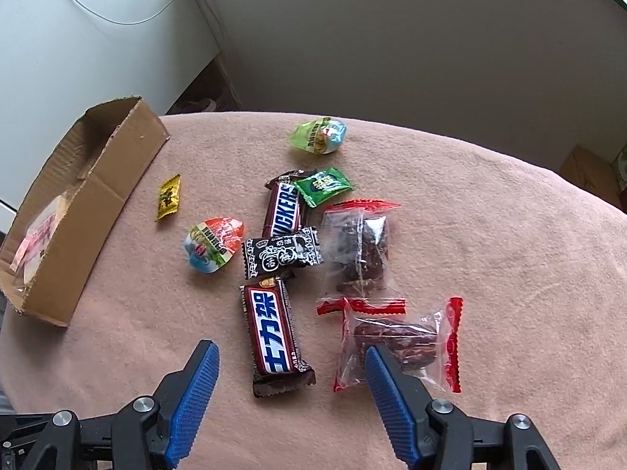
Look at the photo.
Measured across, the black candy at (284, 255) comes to 2.1 cm.
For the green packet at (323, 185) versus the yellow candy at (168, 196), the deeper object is the yellow candy.
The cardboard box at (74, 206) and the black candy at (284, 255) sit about 20.1 cm from each other.
